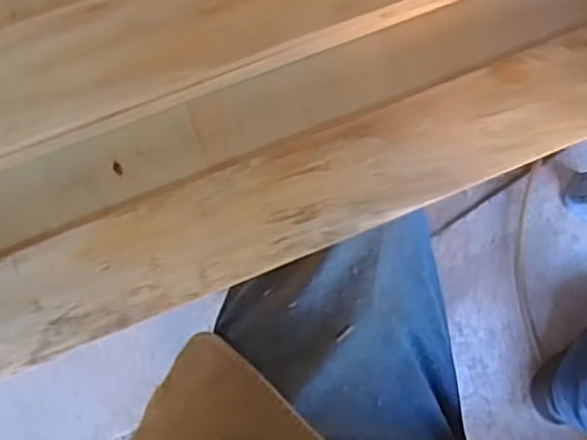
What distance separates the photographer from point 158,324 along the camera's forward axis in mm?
1001

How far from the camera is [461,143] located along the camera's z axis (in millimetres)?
388

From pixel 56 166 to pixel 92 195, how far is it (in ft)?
0.083

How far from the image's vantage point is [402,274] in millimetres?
481

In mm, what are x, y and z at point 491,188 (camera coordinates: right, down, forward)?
(287, -48, 986)

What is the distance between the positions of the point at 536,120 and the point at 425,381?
0.649 ft

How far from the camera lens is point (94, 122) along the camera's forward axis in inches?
14.31

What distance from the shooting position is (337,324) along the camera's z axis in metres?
0.452

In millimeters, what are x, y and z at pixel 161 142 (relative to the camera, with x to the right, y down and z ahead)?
(-76, -46, 403)

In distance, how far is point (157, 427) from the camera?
48.1cm

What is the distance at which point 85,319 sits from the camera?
0.386 metres

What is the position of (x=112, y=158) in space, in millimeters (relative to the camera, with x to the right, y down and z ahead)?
(-103, -36, 401)

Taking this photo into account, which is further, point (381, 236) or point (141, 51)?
point (381, 236)

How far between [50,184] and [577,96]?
12.08 inches

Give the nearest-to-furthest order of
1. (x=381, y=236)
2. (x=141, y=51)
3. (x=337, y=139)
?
(x=141, y=51)
(x=337, y=139)
(x=381, y=236)

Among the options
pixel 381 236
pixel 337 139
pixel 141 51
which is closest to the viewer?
pixel 141 51

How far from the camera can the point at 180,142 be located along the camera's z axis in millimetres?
403

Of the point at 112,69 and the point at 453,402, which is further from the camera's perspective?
the point at 453,402

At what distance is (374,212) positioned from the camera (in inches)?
15.27

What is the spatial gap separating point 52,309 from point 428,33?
264 mm

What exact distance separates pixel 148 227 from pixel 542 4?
0.262 metres

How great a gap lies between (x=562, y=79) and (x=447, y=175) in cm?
8.8

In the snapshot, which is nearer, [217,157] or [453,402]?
[217,157]
